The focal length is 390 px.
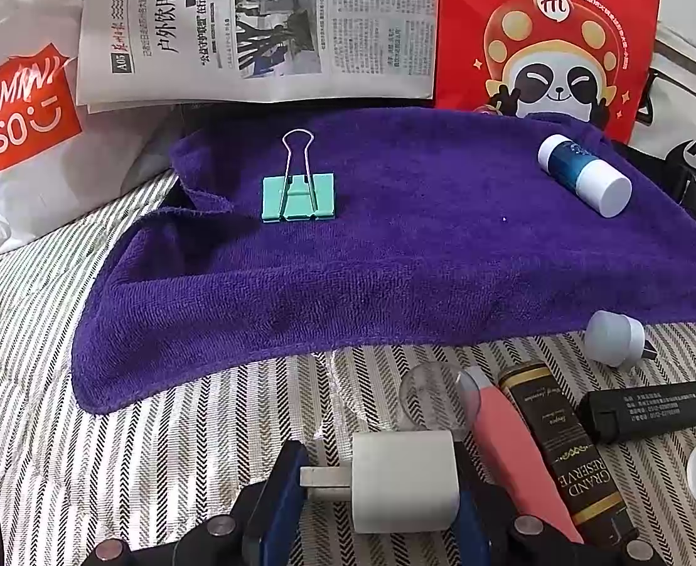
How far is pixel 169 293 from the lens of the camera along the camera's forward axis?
0.429 feet

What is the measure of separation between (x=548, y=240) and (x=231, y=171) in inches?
8.40

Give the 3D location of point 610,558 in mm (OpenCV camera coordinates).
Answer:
(56, 55, 51)

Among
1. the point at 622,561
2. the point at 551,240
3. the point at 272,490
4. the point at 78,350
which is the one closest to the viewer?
the point at 622,561

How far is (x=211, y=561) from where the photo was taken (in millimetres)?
56

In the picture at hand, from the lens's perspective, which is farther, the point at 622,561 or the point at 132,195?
the point at 132,195

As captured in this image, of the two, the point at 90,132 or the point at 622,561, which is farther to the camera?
the point at 90,132

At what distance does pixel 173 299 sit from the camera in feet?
0.43

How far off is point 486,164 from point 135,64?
10.18 inches

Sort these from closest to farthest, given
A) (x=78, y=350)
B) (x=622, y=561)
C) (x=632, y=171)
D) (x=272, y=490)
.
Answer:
(x=622, y=561) < (x=272, y=490) < (x=78, y=350) < (x=632, y=171)

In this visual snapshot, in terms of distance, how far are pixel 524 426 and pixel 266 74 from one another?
269mm

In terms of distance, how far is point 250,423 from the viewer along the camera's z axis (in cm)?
12.9

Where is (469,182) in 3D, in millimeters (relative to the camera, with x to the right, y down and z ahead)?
(83, -73, 256)

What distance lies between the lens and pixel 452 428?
0.12 m

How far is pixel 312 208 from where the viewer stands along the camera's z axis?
0.22 meters

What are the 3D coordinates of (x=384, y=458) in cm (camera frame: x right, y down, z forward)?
(0.9, 4.5, 9.2)

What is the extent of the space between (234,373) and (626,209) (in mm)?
293

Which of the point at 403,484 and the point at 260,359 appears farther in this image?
the point at 260,359

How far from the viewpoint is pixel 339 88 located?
0.27m

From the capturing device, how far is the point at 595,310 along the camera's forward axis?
14.7cm

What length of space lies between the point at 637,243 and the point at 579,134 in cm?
13.2

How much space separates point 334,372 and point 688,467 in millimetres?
157

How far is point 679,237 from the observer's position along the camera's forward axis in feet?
0.62
